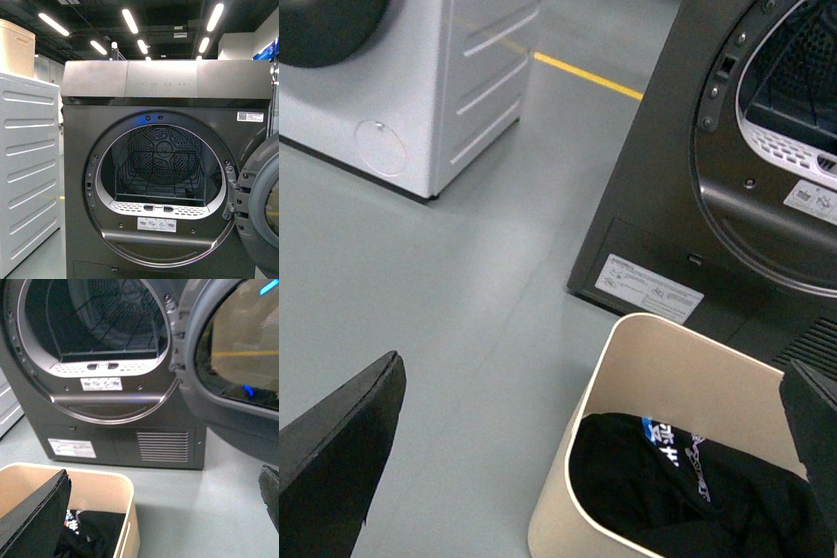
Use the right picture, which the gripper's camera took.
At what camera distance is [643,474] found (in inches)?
23.56

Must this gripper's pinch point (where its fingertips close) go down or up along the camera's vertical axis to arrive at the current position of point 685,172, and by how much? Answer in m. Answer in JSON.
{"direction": "up", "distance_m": 0.172}

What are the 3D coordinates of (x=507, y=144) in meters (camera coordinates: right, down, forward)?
(-0.134, -0.355, 1.227)

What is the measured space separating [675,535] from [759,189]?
0.457 metres

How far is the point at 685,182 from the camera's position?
0.665m

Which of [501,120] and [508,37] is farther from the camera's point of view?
[501,120]

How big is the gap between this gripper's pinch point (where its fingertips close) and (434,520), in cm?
54.5

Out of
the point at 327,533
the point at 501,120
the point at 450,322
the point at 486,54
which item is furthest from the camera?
the point at 501,120

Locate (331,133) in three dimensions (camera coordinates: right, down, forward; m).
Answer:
(-0.459, -0.296, 0.929)

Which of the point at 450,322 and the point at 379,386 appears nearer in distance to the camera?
the point at 379,386

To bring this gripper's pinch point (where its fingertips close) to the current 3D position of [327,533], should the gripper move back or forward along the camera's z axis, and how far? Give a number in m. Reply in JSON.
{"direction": "back", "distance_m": 0.027}

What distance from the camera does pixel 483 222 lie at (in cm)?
97.3

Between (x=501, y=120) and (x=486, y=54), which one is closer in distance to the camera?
(x=486, y=54)

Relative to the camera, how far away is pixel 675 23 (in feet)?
1.796

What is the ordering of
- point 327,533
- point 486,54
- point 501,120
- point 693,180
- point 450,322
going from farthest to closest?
point 501,120, point 486,54, point 450,322, point 693,180, point 327,533

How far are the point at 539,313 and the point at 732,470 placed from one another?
0.395 m

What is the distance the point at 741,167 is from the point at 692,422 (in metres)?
0.357

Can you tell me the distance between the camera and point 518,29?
3.356ft

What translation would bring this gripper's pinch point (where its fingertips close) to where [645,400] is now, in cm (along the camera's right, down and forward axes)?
(11.5, 14.8, 55.0)

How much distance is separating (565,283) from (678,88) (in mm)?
423

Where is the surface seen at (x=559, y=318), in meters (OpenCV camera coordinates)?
(0.003, 0.072, 0.835)

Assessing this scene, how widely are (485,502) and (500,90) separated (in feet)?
2.919

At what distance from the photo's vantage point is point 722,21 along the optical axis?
0.532m

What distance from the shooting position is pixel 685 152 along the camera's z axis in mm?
641

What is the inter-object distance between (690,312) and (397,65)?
0.658 m

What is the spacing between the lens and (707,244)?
711mm

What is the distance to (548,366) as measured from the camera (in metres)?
0.754
